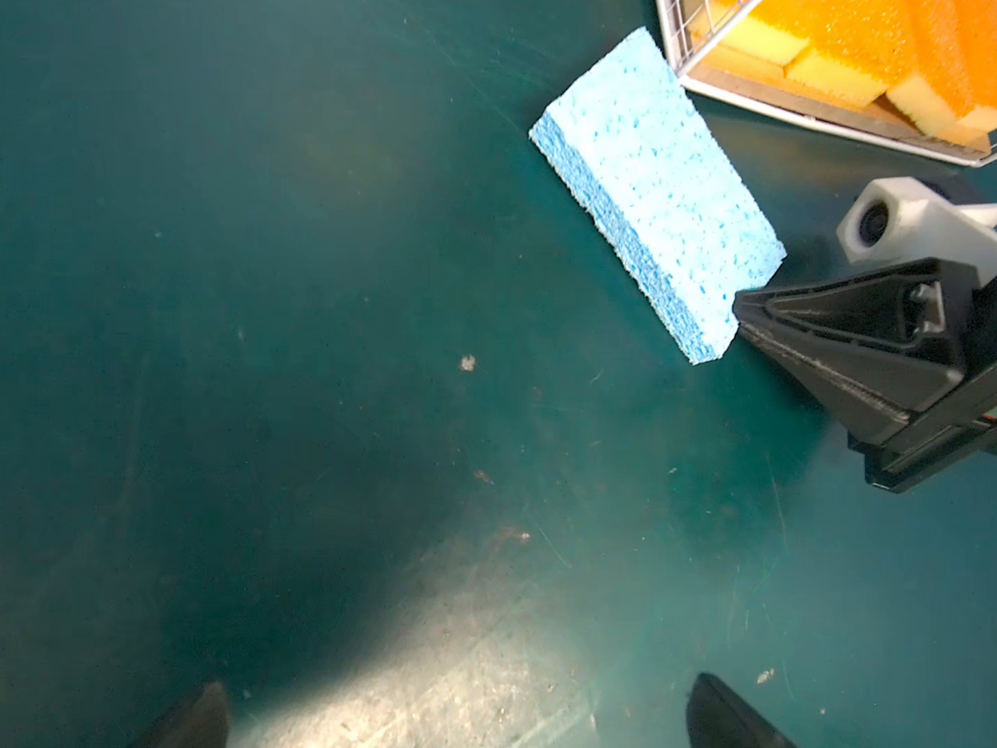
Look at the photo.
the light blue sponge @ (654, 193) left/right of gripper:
right
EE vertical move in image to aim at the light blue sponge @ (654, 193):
up
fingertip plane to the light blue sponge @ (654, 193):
145 mm
